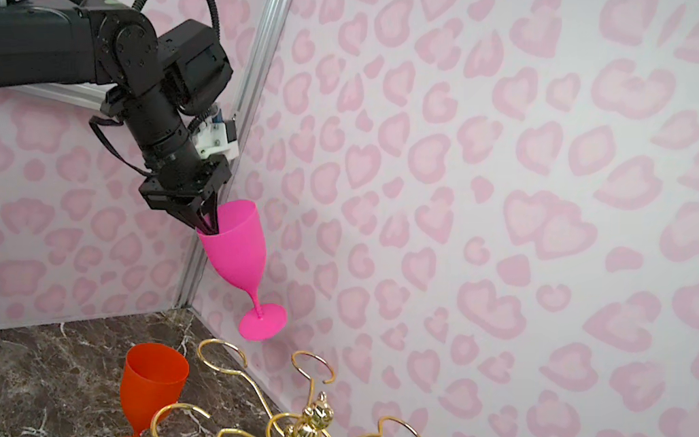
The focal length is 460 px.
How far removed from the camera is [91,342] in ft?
2.476

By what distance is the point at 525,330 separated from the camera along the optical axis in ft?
2.241

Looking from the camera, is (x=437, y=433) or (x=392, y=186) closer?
(x=437, y=433)

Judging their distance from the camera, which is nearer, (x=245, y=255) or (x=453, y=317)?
(x=245, y=255)

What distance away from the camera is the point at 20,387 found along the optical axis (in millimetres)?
594

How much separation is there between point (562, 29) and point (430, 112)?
186mm

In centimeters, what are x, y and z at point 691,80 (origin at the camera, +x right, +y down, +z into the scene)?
(37.7, -13.6, 62.7)

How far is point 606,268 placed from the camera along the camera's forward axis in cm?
64.5

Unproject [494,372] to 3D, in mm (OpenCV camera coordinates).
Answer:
(208, 215, 697)

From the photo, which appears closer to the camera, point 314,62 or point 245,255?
point 245,255

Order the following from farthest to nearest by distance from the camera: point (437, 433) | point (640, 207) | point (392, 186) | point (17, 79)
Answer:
point (392, 186)
point (437, 433)
point (640, 207)
point (17, 79)

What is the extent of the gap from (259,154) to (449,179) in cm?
40.4

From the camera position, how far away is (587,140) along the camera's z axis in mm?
672

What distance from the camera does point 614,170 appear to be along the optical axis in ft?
2.147

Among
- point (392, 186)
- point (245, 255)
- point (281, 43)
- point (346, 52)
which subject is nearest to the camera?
point (245, 255)

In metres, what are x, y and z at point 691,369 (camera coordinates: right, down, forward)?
(0.388, 0.170, 0.590)

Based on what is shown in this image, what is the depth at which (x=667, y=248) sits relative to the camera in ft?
2.023

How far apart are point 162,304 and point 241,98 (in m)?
0.478

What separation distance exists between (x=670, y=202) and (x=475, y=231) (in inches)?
8.63

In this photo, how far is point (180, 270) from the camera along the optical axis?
103.4cm

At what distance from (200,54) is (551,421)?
2.050ft

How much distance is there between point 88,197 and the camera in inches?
31.17

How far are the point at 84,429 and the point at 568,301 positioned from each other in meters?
0.702
